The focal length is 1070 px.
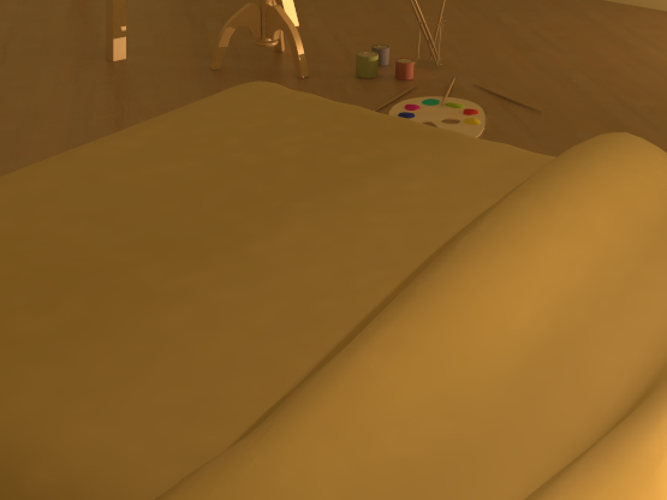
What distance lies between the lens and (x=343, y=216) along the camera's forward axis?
156cm

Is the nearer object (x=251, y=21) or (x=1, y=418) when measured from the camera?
(x=1, y=418)

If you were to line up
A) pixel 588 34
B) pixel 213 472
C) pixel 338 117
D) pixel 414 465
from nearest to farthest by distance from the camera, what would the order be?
pixel 213 472 → pixel 414 465 → pixel 338 117 → pixel 588 34

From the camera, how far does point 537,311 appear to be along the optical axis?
1.30 meters

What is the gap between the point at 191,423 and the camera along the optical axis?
1.11 metres

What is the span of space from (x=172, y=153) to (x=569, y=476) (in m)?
1.03

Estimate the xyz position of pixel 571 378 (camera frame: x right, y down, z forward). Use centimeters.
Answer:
(27, 14, 120)

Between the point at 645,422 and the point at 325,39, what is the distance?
10.1 feet

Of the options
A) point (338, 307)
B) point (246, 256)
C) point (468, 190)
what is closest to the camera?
point (338, 307)

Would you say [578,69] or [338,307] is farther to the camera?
[578,69]

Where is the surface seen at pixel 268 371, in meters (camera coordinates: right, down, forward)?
(-0.07, 0.14, 1.19)

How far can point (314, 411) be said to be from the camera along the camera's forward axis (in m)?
1.04

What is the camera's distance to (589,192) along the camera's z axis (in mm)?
1522

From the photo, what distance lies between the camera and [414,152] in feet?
5.86

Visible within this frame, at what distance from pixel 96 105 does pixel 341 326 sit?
2.12 m

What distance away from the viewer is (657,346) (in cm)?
126

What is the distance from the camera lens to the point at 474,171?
1720 millimetres

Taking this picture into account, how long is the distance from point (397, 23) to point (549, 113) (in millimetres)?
1081

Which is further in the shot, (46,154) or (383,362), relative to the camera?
(46,154)

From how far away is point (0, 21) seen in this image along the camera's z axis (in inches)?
157

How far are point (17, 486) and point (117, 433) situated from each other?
107 mm

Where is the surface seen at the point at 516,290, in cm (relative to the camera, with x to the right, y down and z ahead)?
(22, 5, 130)

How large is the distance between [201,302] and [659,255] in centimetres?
64
